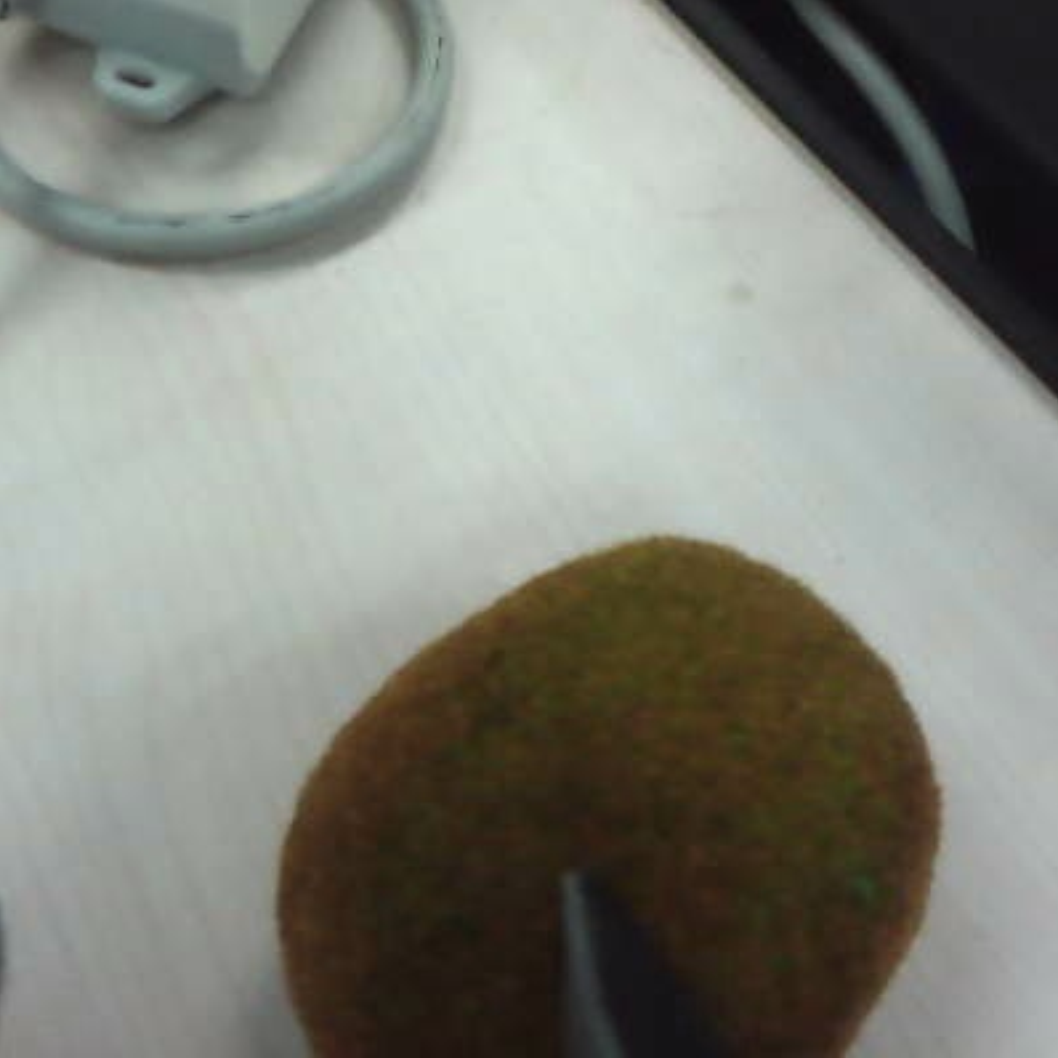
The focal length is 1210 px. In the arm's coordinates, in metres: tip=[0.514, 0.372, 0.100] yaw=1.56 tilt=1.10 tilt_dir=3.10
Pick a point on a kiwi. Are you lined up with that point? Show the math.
Kiwi: pixel (618, 833)
Spot straight below the gripper: (282, 911)
Gap right in the picture ≈ 0.028 m
Gap up in the picture ≈ 0.005 m
Picture right, in the arm's axes = (cos(yaw), sin(yaw)) = (cos(1.56), sin(1.56)) = (0.011, 1.000)
Picture up, in the arm's axes = (-sin(yaw), cos(yaw)) = (-1.000, 0.011)
Move = gap right · picture right + gap up · picture up = 0.028 · (0.011, 1.000) + 0.005 · (-1.000, 0.011) = (-0.005, 0.028) m
Target = tip + move = (0.514, 0.372) + (-0.005, 0.028) = (0.509, 0.400) m
Length of the move = √((-0.005)² + 0.028²) = 0.028 m
Lined up (within 0.02 m)? 0.028 ≥ 0.02, so no
